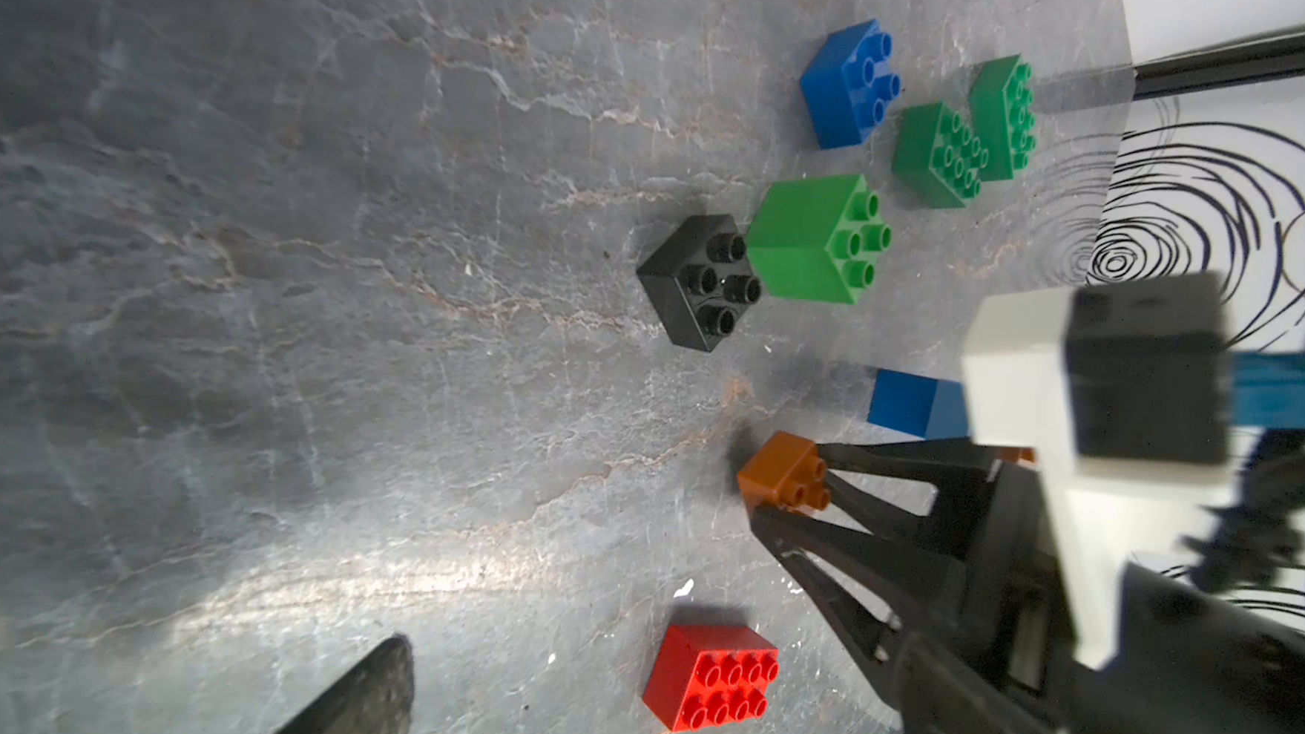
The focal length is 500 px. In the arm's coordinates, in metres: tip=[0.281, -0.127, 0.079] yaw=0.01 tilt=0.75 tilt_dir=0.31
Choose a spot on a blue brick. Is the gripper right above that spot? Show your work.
Blue brick: pixel (849, 83)
Spot straight below the gripper: (489, 507)
Offset right in the image ≈ 0.149 m
Offset up in the image ≈ 0.126 m
Image right, in the arm's axes = (cos(yaw), sin(yaw)) = (cos(0.01), sin(0.01)) = (1.000, 0.010)
Image up, in the arm's axes = (-sin(yaw), cos(yaw)) = (-0.010, 1.000)
Move = offset right · image right + offset up · image up = 0.149 · (1.000, 0.010) + 0.126 · (-0.010, 1.000) = (0.148, 0.127) m
Goal = tip + move = (0.281, -0.127) + (0.148, 0.127) = (0.429, 0.000) m
Length of the move = √(0.148² + 0.127²) = 0.195 m
Lined up (within 0.02 m)? 0.195 ≥ 0.02, so no
